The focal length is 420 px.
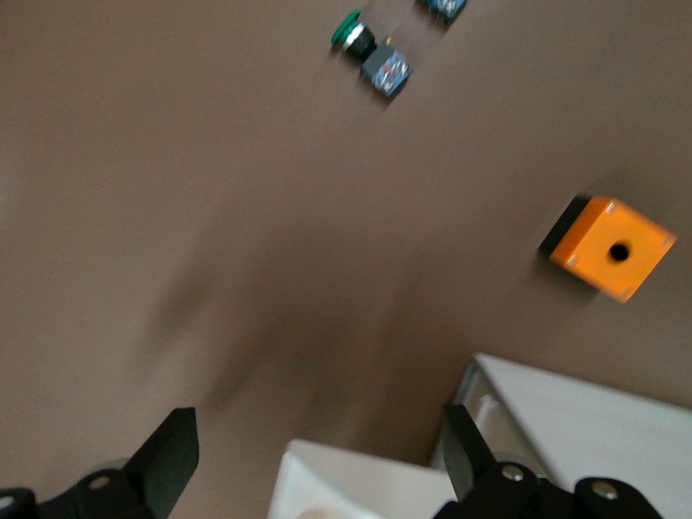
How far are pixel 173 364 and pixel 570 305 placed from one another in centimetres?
47.4

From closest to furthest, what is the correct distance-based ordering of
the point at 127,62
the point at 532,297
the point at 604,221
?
the point at 604,221
the point at 127,62
the point at 532,297

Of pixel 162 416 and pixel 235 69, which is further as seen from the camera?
pixel 162 416

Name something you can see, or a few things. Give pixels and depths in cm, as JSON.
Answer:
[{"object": "small orange box", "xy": [609, 247], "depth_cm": 39.7}]

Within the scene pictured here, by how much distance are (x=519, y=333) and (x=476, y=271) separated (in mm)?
94

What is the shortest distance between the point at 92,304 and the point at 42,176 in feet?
0.493

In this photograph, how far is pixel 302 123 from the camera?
0.433 meters

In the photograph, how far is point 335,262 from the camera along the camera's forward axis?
18.52 inches

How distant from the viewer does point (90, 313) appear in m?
0.489

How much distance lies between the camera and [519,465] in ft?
0.347

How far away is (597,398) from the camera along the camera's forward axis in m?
0.462

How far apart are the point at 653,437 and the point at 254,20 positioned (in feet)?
1.862

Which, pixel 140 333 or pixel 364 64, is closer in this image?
pixel 364 64

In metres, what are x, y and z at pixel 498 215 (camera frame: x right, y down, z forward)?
(0.164, -0.050, 0.454)

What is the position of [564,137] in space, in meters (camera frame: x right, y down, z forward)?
(0.225, -0.129, 0.432)

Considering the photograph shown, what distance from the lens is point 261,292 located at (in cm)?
48.0

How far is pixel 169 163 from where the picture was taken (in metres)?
0.445

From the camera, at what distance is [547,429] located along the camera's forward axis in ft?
1.185
